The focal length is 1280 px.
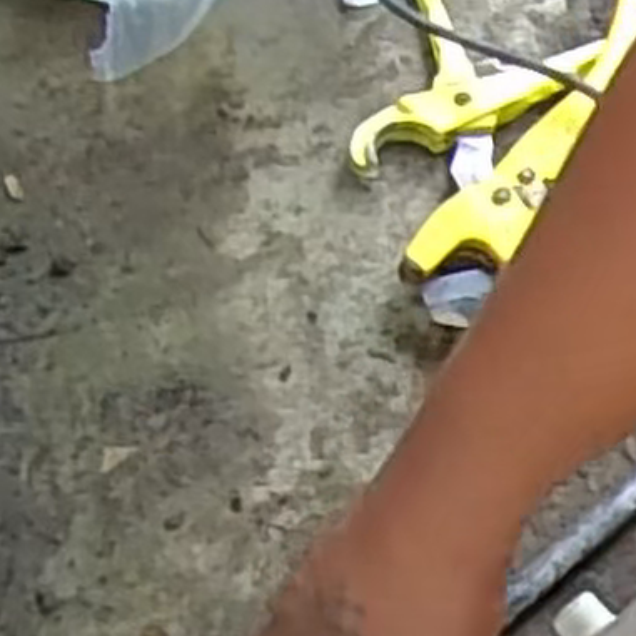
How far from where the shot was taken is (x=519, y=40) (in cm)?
73.2

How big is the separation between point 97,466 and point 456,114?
0.264 metres

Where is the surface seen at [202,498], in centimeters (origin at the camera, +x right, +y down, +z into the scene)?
(-5.4, 8.4, 60.8)

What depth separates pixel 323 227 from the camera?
677 mm

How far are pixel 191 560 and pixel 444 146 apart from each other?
0.841ft

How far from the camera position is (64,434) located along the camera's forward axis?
0.624m

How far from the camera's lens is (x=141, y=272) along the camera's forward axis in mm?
666

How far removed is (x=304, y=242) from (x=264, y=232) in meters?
0.022

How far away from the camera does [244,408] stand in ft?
2.065

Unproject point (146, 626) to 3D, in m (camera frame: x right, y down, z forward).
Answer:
(-0.076, 0.136, 0.582)

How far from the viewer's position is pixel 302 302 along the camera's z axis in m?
0.657

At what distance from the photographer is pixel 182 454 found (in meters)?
0.618

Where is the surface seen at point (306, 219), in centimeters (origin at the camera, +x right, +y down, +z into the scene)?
(-0.6, -5.3, 68.0)

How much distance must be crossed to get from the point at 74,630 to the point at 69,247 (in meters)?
0.198

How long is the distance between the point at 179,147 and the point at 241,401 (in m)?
0.157

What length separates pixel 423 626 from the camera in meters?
0.425

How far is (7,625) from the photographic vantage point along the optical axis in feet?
1.916

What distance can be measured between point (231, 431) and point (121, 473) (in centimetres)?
5.5
